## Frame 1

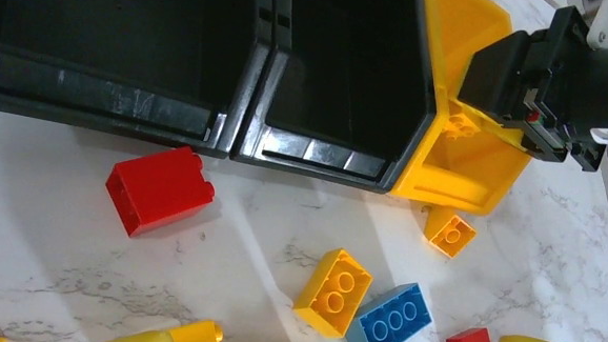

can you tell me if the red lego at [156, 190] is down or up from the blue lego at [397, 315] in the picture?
up
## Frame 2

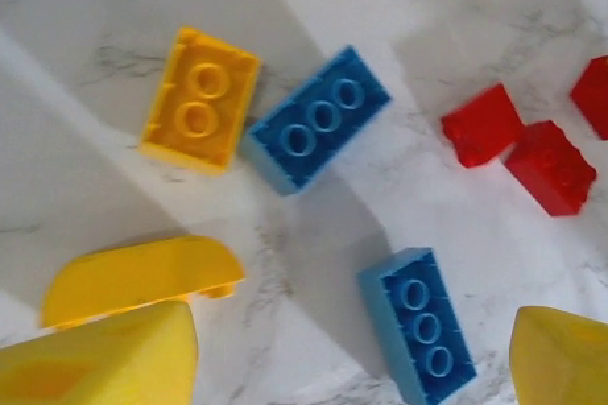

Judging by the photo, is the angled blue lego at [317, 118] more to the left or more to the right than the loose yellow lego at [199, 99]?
right
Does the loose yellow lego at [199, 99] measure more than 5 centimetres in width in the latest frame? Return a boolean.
False
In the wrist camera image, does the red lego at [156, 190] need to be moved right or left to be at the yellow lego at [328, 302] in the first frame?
right
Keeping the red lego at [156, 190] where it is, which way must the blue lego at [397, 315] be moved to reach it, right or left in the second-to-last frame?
left
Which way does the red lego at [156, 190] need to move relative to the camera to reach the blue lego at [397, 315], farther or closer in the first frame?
farther
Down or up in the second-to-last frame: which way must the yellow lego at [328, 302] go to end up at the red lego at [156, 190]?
up
